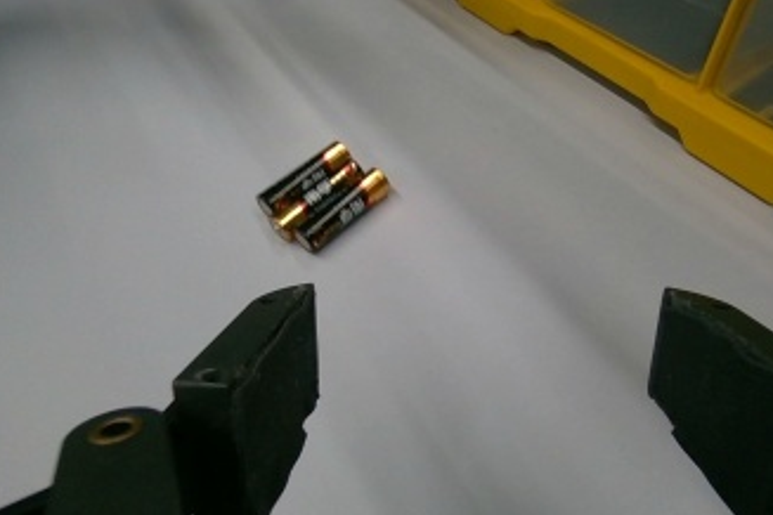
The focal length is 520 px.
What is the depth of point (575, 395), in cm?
18.5
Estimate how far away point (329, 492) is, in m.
0.17
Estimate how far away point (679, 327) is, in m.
0.09
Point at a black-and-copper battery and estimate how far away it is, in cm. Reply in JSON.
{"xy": [280, 197], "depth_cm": 23.6}
